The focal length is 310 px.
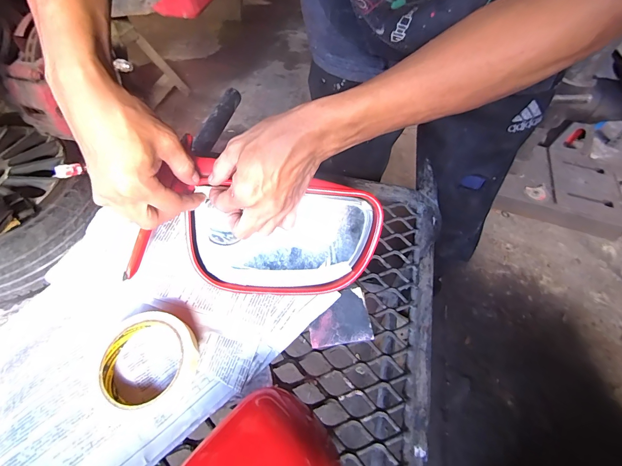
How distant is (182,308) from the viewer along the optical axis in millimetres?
359

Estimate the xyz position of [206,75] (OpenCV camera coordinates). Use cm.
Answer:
(-52.5, -79.4, 157.8)

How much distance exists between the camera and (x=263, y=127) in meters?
0.250

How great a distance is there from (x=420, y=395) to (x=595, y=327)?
973 millimetres

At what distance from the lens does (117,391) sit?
12.33 inches

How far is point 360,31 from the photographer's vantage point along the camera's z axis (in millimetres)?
360

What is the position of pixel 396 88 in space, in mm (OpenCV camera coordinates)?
(62, -105, 229)

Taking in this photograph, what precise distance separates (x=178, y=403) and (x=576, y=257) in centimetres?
130.2

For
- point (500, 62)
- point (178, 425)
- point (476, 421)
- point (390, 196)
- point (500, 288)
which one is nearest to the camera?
point (500, 62)

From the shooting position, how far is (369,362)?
34.0 centimetres

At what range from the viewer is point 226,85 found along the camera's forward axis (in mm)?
1560

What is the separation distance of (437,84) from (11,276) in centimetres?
105.8

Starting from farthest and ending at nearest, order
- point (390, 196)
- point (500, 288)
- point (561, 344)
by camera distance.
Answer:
point (500, 288), point (561, 344), point (390, 196)

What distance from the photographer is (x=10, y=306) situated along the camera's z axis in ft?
2.884

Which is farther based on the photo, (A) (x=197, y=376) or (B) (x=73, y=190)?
(B) (x=73, y=190)

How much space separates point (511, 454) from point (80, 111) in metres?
1.024

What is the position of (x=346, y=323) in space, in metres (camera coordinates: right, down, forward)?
(0.040, 0.102, 0.353)

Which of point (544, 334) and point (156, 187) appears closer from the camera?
point (156, 187)

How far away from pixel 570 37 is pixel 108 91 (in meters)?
0.305

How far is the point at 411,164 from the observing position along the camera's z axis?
1.253m

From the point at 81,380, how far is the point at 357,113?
0.369 m

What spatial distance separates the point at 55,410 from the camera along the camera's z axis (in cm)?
30.5

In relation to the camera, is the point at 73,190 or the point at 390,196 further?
the point at 73,190
